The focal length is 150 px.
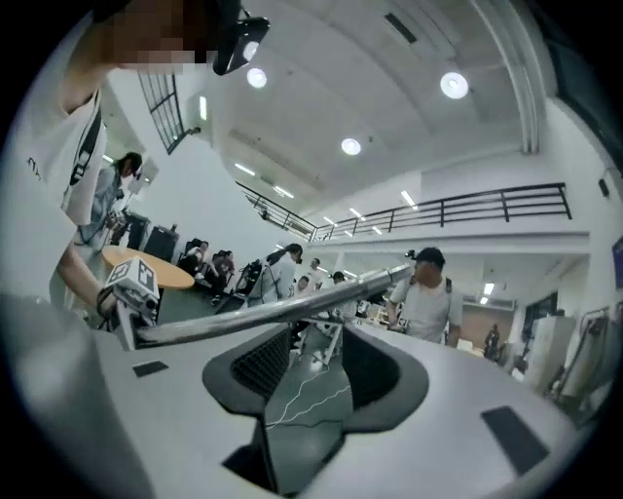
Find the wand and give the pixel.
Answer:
(282, 312)

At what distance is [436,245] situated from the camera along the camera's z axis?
7.826 feet

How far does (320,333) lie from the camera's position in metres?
3.371
